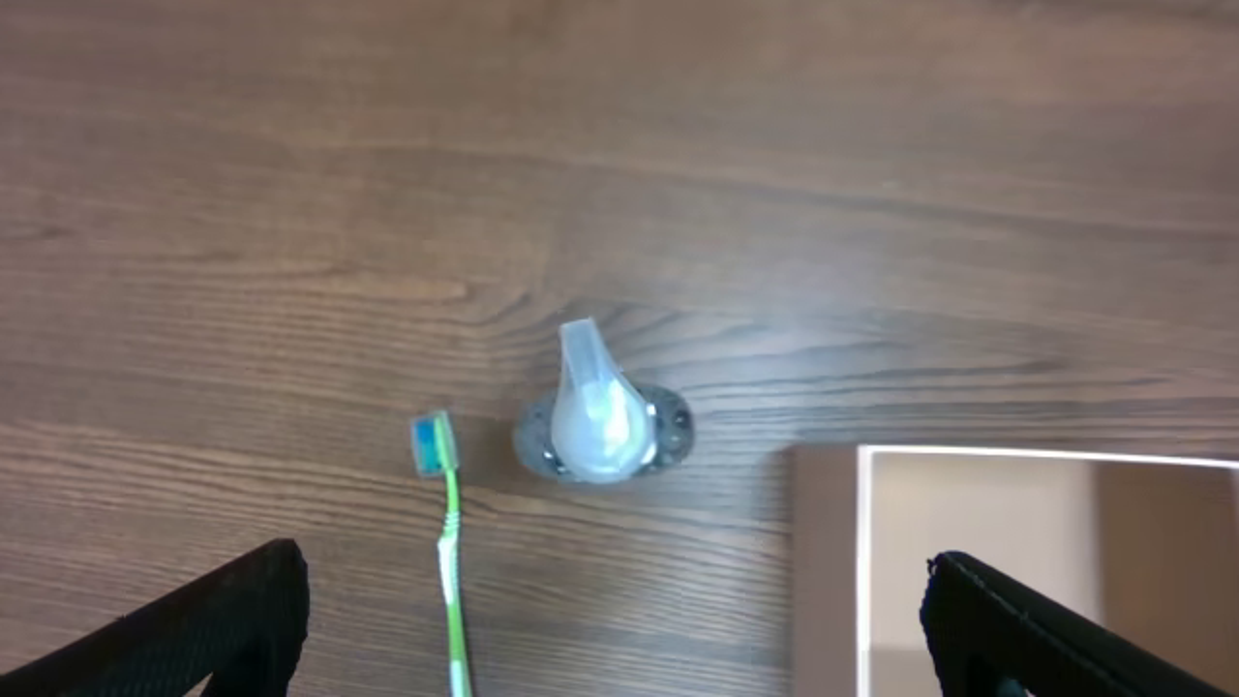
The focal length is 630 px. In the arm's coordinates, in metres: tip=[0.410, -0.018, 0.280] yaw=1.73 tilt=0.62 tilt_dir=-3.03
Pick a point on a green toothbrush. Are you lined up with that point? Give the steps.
Green toothbrush: pixel (436, 461)
Where the gripper would land if it went straight down: (604, 482)
Offset right in the image ~ -0.097 m
Offset up in the image ~ 0.012 m
Image right, in the arm's axes = (cos(yaw), sin(yaw)) = (cos(1.73), sin(1.73)) = (-0.159, 0.987)
Image up, in the arm's axes = (-sin(yaw), cos(yaw)) = (-0.987, -0.159)
Move = offset right * image right + offset up * image up = -0.097 * (-0.159, 0.987) + 0.012 * (-0.987, -0.159) = (0.004, -0.098) m
New position = tip + move = (0.410, -0.018) + (0.004, -0.098) = (0.414, -0.116) m
Length of the move = sqrt(0.004**2 + (-0.098)**2) = 0.098 m
Lined up (within 0.02 m)? 0.098 >= 0.02, so no
